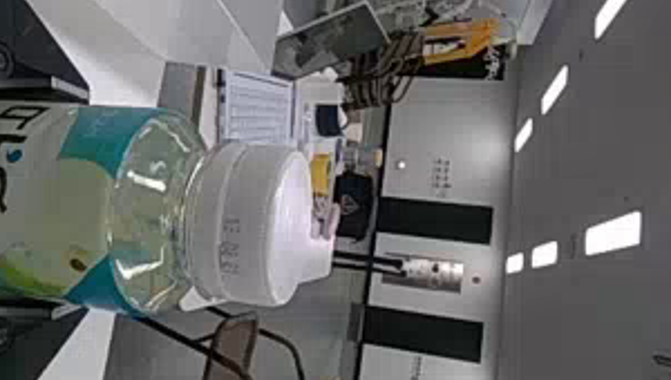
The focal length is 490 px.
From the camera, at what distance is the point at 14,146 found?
114mm

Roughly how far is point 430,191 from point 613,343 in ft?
14.522

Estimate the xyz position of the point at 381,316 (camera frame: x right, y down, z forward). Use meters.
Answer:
(0.756, 2.154, 8.340)

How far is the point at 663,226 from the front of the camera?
3727mm

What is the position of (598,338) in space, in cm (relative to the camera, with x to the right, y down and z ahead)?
(231.4, 132.3, 449.6)

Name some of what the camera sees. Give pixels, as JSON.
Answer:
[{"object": "bottle", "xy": [146, 209]}]

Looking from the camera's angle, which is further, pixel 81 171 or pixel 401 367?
pixel 401 367

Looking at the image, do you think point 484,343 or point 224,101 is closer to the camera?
point 224,101

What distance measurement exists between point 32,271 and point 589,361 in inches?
210.33

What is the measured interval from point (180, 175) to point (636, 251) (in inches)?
183.38

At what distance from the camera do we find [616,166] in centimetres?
469.7

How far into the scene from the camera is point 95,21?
29.7 centimetres

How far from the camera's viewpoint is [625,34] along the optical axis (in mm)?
4946

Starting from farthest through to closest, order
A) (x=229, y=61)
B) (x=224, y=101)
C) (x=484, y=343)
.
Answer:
(x=484, y=343), (x=224, y=101), (x=229, y=61)

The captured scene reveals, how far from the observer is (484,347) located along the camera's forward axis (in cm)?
808.9

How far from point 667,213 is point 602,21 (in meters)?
2.652

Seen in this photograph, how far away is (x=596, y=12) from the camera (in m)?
5.790

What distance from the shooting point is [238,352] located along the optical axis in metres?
1.690
